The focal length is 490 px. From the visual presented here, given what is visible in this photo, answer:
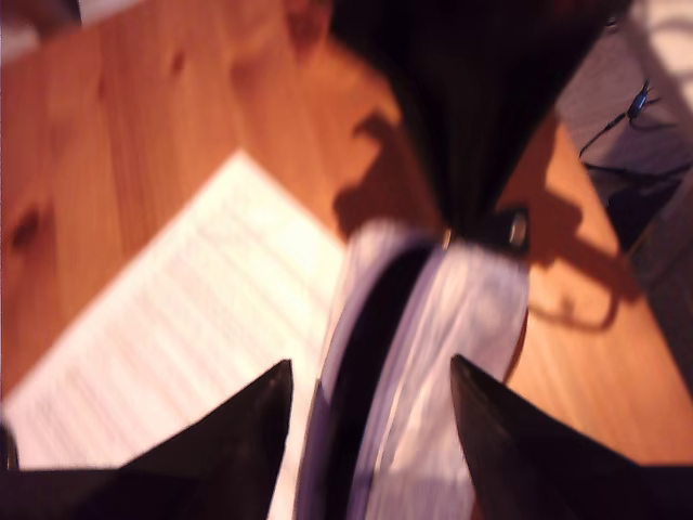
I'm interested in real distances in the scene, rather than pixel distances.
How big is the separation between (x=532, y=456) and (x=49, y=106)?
408mm

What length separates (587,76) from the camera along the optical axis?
41.84 inches

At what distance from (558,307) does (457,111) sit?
0.131 meters

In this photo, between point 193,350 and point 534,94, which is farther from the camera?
point 193,350

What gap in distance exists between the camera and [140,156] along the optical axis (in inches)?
13.07

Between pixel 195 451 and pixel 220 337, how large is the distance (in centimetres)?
20.5

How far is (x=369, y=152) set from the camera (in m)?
0.293

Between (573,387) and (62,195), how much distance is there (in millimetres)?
339

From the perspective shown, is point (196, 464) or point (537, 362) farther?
point (537, 362)

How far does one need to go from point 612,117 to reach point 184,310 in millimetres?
1028

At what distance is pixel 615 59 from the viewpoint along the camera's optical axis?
1055 millimetres

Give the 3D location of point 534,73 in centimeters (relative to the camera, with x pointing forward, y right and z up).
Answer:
(15.9, 5.8, 6.2)

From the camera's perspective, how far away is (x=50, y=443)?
29.1 cm

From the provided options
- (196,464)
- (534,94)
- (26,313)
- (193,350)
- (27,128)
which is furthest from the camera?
(27,128)

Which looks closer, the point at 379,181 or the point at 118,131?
the point at 379,181

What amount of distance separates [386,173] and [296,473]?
0.171 metres

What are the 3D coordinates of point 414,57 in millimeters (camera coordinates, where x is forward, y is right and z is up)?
(160, 20, 68)

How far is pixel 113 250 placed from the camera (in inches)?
12.47

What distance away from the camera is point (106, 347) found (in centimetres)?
29.9

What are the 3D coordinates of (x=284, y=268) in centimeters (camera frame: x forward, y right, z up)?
(28.6, -4.1, -0.1)

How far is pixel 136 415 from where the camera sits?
0.282m

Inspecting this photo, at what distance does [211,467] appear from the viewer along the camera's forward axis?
0.081 metres

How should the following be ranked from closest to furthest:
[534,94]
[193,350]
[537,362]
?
[534,94], [537,362], [193,350]
